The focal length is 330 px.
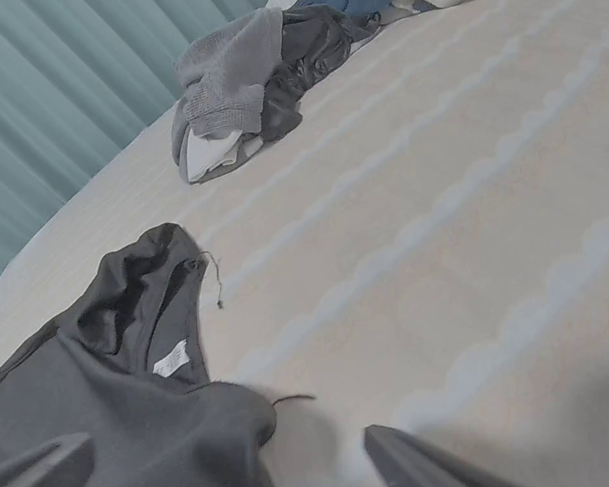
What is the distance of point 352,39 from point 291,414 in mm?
473

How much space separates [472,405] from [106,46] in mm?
1681

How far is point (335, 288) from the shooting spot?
188 mm

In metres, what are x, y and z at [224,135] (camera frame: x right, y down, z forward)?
(-0.083, -0.117, 0.345)

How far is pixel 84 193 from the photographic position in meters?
0.995

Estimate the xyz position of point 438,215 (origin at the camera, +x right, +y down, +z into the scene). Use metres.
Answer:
(0.075, -0.016, 0.186)

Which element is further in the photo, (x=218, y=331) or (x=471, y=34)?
(x=471, y=34)

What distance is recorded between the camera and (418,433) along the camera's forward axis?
0.117 meters

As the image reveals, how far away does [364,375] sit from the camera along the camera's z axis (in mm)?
145

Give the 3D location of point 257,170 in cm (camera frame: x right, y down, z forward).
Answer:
(-4.6, -7.5, 33.9)

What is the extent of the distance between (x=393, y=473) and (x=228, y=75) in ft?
1.204

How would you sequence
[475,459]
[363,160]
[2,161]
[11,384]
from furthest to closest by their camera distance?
1. [2,161]
2. [11,384]
3. [363,160]
4. [475,459]

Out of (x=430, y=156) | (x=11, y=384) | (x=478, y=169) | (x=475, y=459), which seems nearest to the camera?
(x=475, y=459)

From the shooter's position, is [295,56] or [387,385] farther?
[295,56]

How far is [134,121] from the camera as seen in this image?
4.569ft

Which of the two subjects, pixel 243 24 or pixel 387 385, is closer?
pixel 387 385

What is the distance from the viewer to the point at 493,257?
15.2 cm

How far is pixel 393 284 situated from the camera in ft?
0.559

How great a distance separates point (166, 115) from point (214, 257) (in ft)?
3.259

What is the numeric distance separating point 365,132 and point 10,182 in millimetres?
1814

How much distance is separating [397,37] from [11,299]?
993 mm

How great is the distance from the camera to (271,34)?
0.385 m

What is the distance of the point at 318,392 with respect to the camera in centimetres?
14.9
